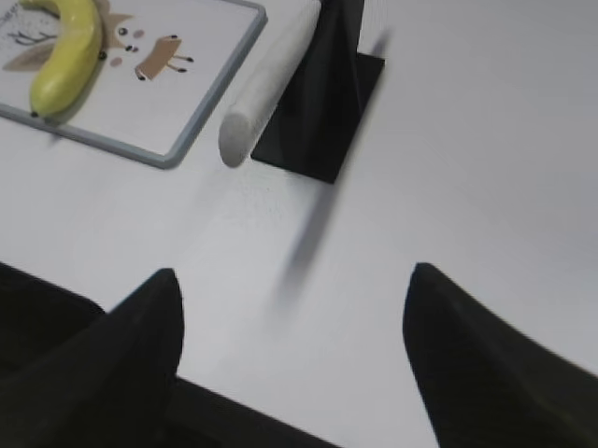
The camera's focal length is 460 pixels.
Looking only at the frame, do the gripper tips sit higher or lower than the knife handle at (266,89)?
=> lower
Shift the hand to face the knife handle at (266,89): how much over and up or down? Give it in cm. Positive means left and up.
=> [+1.3, +2.9]
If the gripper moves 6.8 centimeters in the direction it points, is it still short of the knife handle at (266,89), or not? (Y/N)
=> Y
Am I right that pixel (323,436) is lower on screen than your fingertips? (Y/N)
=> Y
